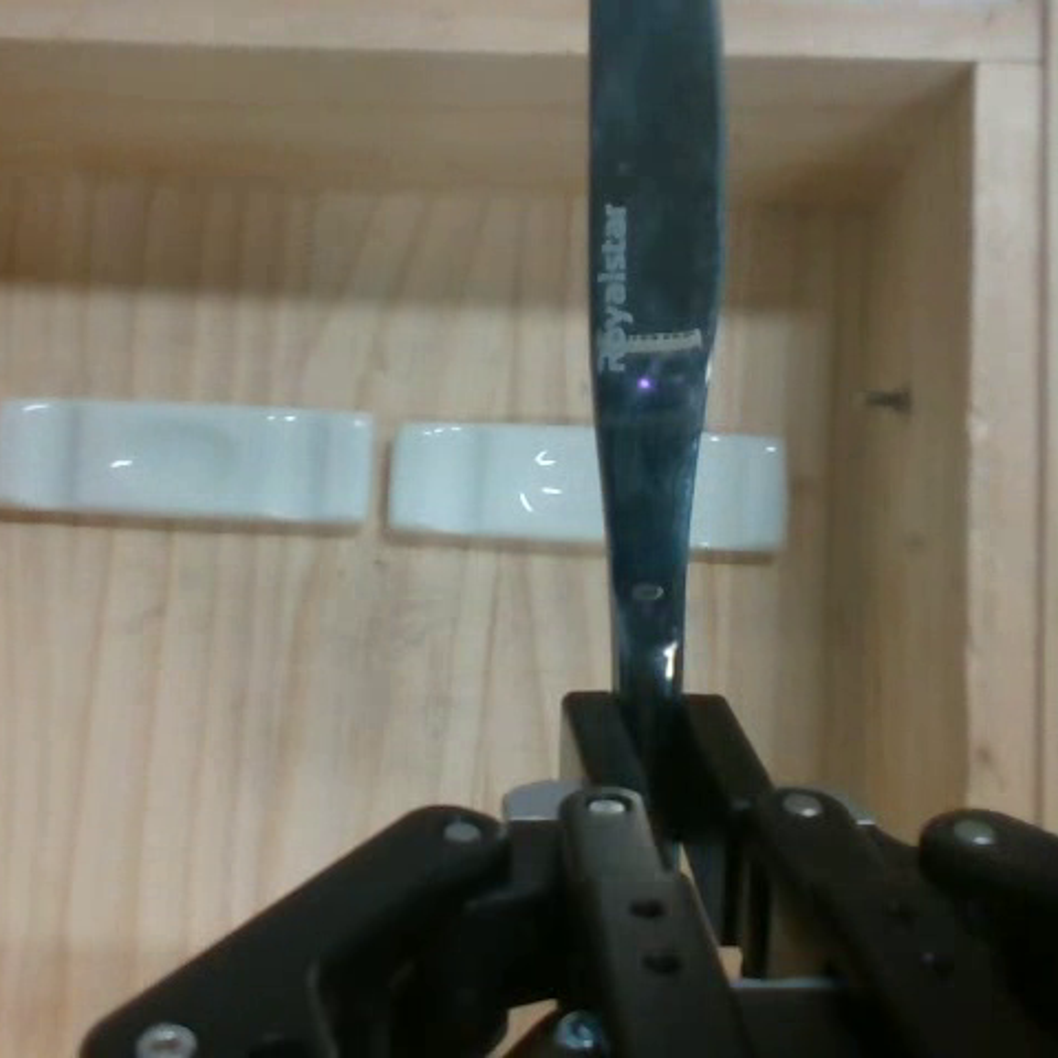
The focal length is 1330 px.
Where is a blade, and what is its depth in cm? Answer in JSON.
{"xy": [657, 109], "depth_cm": 17.0}
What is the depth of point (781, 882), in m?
0.125
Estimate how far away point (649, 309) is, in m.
0.173
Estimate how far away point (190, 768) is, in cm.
38.1
